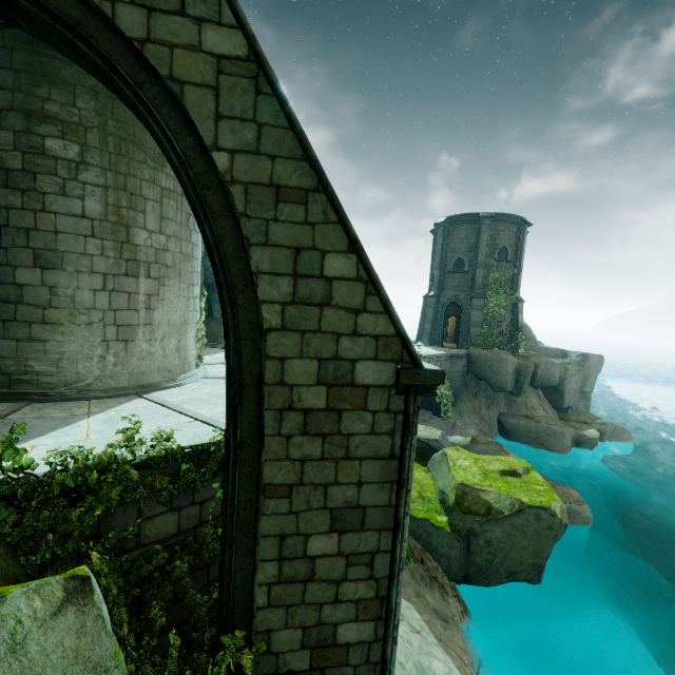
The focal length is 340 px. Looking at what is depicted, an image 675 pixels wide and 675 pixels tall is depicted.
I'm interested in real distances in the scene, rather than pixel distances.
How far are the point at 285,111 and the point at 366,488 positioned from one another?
14.0 feet

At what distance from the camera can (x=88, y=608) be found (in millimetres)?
3268

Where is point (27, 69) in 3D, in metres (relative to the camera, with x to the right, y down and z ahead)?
(-6.19, -5.37, 6.75)

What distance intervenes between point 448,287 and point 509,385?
8325 millimetres

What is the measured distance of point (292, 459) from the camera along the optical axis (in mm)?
3869

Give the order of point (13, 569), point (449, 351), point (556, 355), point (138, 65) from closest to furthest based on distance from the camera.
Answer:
point (138, 65)
point (13, 569)
point (449, 351)
point (556, 355)

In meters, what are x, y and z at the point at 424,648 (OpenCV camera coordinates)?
(1.77, 6.33, 6.88)

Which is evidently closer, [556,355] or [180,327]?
[180,327]

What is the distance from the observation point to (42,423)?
6.07 meters

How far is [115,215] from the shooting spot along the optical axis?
7703 mm

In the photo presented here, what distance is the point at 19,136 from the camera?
6824 millimetres

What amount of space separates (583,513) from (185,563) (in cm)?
1407

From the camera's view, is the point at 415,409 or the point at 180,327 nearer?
the point at 415,409

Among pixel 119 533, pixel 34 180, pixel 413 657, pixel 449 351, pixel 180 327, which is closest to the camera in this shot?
pixel 119 533

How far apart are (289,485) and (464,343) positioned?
21990 millimetres

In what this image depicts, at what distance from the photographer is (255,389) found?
3777 mm

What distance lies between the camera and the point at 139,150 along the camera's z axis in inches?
312

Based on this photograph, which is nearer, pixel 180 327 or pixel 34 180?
pixel 34 180

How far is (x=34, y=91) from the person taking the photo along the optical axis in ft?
22.4

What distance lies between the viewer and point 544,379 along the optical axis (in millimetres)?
23594

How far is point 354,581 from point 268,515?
142 cm

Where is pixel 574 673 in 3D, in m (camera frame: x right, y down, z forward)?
(5.84, 8.28, 8.32)

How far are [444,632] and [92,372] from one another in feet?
32.5
